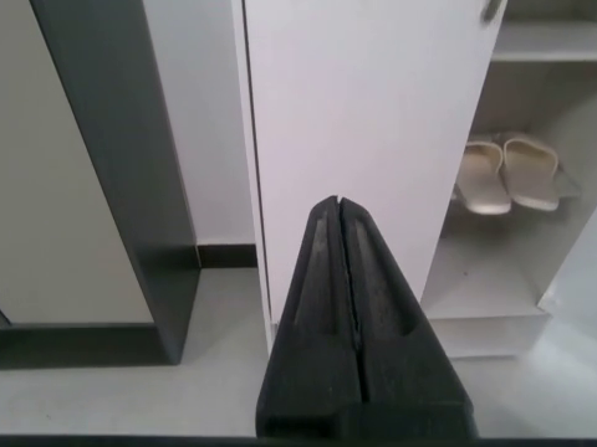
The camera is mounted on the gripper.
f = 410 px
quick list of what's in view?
A dark gripper, a white cabinet door, open shelves, a pair of light slippers, a dark-edged panel on the left and a pale floor.
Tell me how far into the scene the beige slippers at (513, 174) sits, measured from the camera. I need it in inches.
23.8 inches
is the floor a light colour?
Yes, the floor is a pale grey or white.
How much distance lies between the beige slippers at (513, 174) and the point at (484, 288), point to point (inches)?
8.8 inches
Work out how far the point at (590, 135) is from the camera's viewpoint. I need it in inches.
22.2 inches
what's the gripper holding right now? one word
Nothing
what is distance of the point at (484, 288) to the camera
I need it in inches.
28.5 inches
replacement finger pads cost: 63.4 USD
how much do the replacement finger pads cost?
The replacement finger pads cost 63.4 USD.
